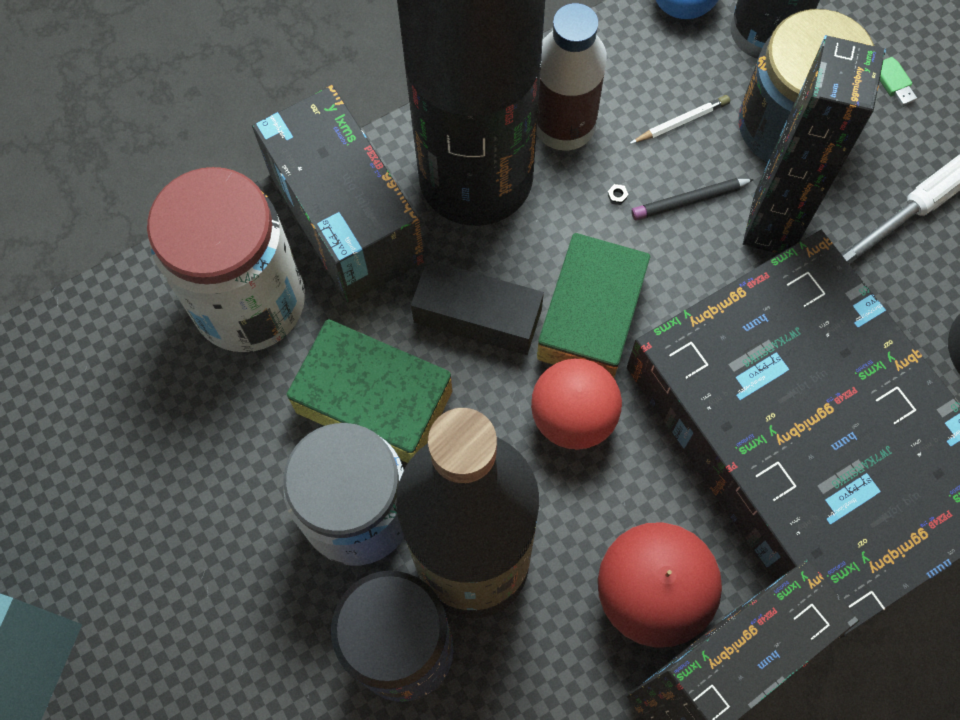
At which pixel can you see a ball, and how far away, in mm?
(576, 404), 767 mm

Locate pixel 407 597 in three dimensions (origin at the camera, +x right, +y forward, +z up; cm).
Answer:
(-4.1, 66.5, -13.5)

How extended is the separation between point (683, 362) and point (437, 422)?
1.008 feet

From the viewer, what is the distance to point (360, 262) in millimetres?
810

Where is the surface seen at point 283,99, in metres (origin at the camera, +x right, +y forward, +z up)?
(-0.283, 1.680, 0.375)

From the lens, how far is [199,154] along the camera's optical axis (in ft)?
5.415

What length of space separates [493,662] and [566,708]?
5.6 centimetres

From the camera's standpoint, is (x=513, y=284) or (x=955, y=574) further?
(x=955, y=574)

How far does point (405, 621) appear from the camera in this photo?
0.660 m

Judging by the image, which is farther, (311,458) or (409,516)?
(311,458)

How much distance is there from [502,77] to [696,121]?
0.259 metres

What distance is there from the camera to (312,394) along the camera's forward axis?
31.26 inches

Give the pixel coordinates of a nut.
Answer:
(621, 191)

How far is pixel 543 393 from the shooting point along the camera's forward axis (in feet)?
2.558

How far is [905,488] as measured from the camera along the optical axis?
2.451 ft

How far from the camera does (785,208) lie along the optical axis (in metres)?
0.806

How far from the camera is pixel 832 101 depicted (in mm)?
681

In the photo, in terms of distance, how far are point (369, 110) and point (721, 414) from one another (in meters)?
1.038
